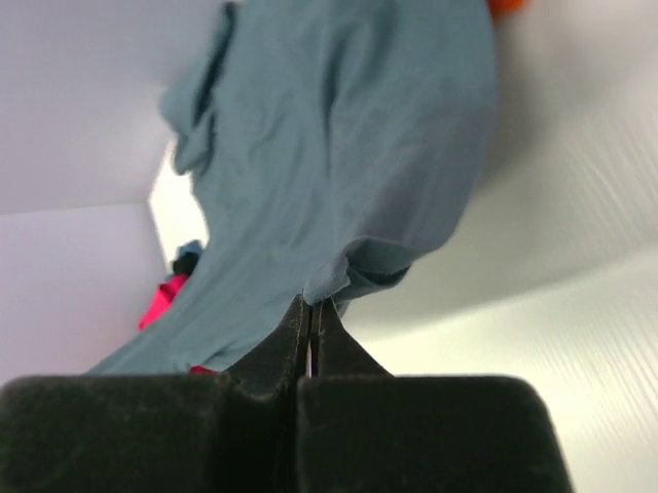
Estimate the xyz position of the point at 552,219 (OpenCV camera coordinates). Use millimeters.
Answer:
(148, -20, 268)

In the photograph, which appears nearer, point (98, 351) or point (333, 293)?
point (333, 293)

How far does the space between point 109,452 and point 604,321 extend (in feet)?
0.97

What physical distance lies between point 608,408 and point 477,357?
0.09 metres

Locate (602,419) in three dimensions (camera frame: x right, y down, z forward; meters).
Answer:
(0.179, 0.113, 0.264)

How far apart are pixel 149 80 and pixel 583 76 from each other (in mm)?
591

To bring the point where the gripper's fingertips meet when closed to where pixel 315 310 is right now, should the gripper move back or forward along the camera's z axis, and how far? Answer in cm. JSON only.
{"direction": "back", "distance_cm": 2.5}

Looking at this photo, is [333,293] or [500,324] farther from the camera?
[500,324]

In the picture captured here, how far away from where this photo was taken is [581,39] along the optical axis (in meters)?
0.24

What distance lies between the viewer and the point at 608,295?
0.25 meters

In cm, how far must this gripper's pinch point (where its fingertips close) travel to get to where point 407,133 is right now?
16.7

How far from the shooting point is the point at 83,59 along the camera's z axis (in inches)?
20.92

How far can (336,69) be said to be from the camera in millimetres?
369

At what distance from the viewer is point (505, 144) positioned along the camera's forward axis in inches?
11.19

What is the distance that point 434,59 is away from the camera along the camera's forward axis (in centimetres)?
28.4

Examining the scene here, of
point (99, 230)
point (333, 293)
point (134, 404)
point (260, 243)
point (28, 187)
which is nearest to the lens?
point (134, 404)

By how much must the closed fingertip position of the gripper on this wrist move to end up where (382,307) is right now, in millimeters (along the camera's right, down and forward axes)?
(57, 39, 256)

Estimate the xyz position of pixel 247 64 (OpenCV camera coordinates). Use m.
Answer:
(-0.112, -0.243, 0.529)

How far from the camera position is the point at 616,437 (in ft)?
0.85

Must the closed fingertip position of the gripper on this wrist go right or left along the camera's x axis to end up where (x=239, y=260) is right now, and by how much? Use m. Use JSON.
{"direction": "left", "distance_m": 0.111}

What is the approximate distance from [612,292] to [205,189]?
1.936 feet

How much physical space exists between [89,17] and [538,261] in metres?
0.56

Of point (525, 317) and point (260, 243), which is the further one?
point (260, 243)

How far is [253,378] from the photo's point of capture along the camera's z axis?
75 millimetres

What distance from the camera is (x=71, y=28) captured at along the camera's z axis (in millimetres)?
482

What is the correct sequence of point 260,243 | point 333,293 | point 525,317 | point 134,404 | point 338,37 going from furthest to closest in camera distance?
point 260,243
point 338,37
point 525,317
point 333,293
point 134,404

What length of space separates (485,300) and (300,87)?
0.29 meters
